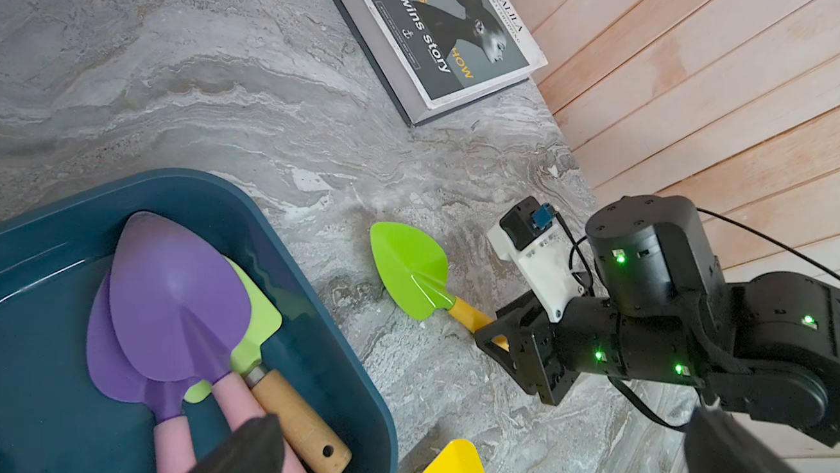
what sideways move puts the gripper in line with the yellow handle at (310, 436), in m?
Around 0.117 m to the left.
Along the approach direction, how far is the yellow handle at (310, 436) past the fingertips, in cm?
About 12.5 cm.
